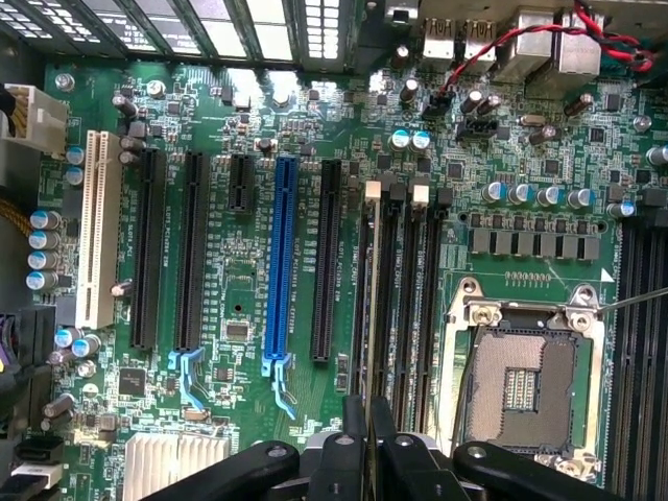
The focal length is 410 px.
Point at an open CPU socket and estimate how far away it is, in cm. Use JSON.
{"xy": [522, 386], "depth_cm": 19.4}
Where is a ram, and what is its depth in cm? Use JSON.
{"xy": [371, 303], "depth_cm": 18.8}
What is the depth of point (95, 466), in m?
0.192
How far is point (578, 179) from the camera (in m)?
0.195
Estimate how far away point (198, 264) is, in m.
0.190
